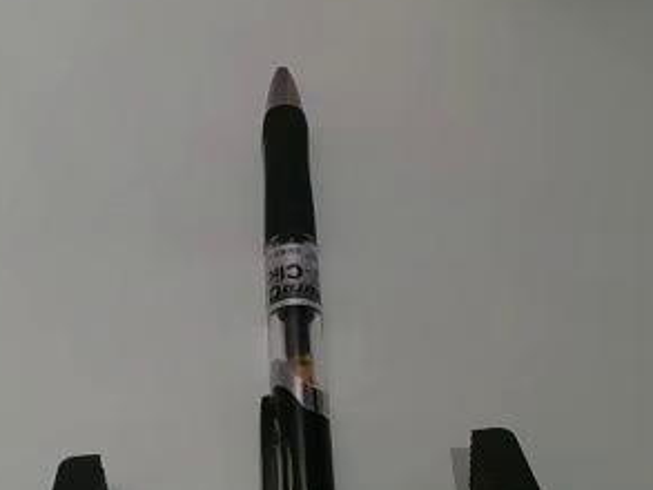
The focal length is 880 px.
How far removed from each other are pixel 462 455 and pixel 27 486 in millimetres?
94

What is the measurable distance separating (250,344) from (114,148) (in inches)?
2.51

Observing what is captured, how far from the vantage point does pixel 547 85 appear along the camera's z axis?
0.815ft

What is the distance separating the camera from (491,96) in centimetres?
24.4

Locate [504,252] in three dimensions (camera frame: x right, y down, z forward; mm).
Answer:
(44, 2, 224)

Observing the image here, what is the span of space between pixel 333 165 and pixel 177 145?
41mm

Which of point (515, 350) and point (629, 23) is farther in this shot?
point (629, 23)

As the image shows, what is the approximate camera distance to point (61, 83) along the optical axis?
0.233 m

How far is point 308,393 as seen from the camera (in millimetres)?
191

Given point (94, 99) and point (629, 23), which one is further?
point (629, 23)

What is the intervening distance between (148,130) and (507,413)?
113mm

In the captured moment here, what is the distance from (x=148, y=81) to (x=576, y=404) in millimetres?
136

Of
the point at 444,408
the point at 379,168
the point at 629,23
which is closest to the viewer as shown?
the point at 444,408

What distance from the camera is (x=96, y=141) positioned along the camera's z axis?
22.5cm

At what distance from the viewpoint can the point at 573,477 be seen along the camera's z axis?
7.92 inches

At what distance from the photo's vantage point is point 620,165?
0.240 m

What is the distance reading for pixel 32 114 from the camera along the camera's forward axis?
0.227m

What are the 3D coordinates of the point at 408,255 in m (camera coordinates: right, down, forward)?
(0.020, 0.002, 0.219)

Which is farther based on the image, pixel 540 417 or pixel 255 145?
pixel 255 145

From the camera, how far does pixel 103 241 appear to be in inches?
8.32

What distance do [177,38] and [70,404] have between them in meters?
0.108

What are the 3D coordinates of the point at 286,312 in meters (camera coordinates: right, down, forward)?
(-0.009, 0.015, 0.200)

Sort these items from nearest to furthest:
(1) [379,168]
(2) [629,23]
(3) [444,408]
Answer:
(3) [444,408] → (1) [379,168] → (2) [629,23]
